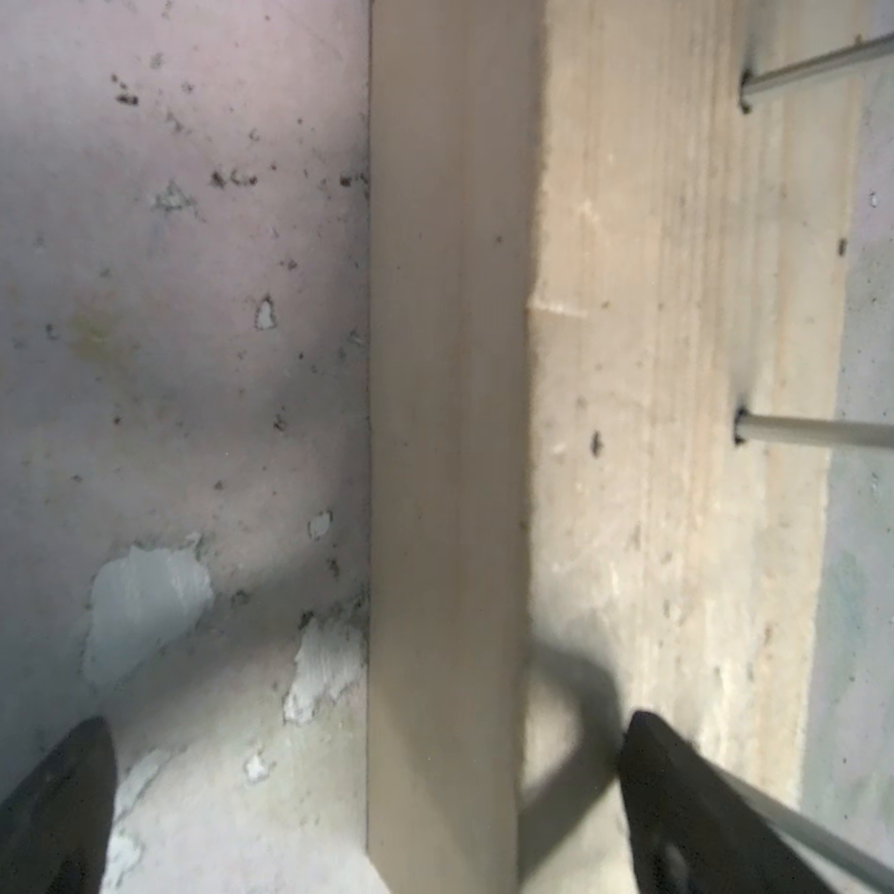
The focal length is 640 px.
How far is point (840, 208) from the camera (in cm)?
11.6
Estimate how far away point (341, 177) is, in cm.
10.8
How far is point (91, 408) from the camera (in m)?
0.092
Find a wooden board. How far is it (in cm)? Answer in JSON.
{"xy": [609, 261], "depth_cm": 8.5}
